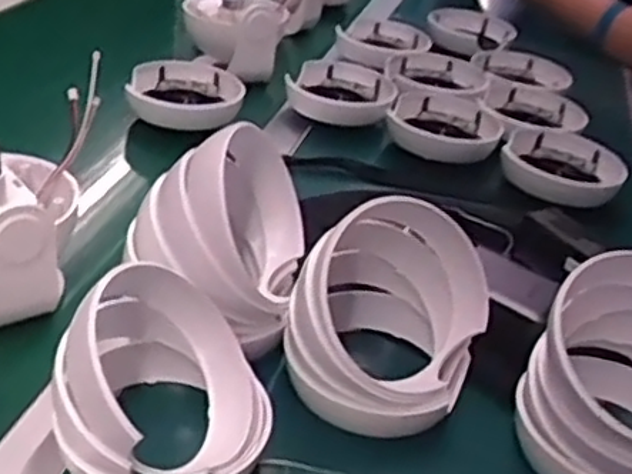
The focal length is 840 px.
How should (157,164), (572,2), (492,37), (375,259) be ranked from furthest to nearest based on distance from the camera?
1. (572,2)
2. (492,37)
3. (157,164)
4. (375,259)

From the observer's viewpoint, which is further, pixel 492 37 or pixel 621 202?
pixel 492 37

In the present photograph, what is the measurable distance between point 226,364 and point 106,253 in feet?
0.66

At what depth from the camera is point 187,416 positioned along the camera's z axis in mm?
520

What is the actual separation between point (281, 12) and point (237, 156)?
1.463ft

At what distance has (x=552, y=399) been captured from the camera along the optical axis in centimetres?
48.6

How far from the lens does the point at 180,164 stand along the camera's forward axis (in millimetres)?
526

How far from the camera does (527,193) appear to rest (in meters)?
0.83

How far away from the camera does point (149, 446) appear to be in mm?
514

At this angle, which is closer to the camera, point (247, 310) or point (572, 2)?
point (247, 310)

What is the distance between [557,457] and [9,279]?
34.4 cm

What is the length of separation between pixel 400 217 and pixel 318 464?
0.526ft

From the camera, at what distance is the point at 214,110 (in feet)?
2.69

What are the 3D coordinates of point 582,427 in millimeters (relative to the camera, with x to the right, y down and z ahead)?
(147, 105, 469)

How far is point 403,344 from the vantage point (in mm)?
595

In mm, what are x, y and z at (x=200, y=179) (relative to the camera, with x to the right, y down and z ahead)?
(-69, -34, 500)

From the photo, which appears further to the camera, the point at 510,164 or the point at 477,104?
the point at 477,104

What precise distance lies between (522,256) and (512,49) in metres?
0.62

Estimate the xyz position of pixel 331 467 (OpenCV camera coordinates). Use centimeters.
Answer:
(0.9, 13.1, 48.0)

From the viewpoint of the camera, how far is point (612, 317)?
54.9 centimetres

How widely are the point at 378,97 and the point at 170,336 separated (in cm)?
48.8

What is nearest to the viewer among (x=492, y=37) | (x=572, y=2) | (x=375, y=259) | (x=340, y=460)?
(x=340, y=460)

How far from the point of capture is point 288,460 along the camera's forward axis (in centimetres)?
47.8
